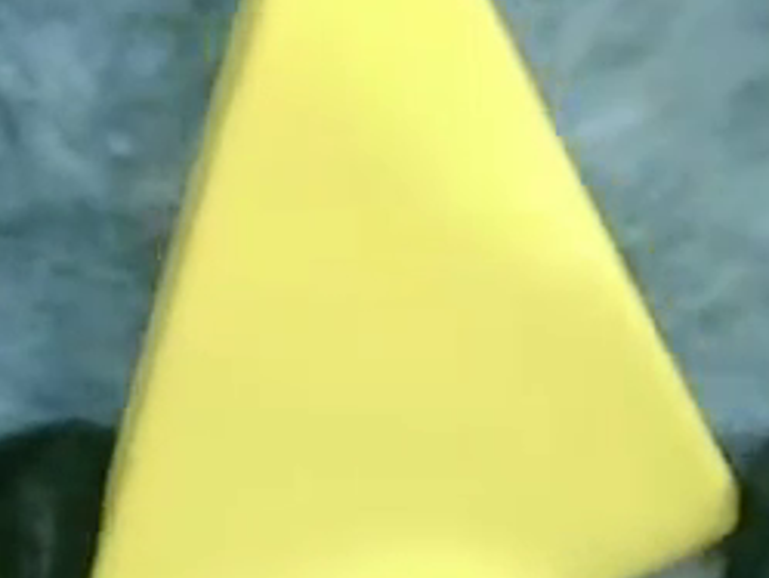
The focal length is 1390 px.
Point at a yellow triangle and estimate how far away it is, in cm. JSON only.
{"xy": [418, 437], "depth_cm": 10.4}
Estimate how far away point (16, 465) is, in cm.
10.6
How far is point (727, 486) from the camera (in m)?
0.108
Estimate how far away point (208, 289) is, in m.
0.099
